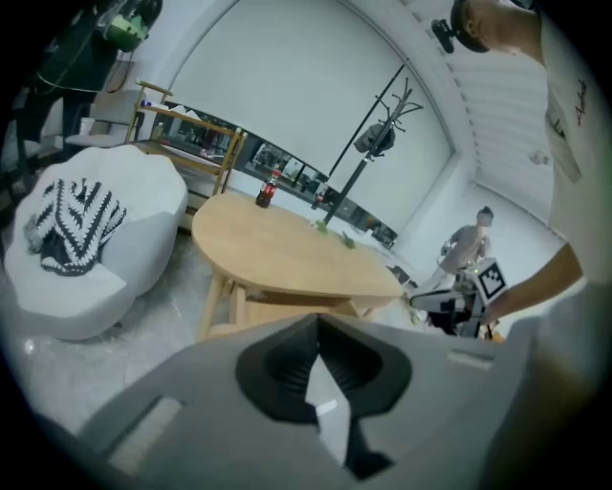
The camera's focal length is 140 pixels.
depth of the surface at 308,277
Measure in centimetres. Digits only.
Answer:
36.7
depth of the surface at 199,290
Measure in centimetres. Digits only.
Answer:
55.6
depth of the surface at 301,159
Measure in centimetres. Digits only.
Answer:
123.6
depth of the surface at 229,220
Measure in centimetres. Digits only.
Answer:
36.9
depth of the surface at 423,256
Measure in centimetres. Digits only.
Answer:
264.1
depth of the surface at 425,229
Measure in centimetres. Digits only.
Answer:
217.9
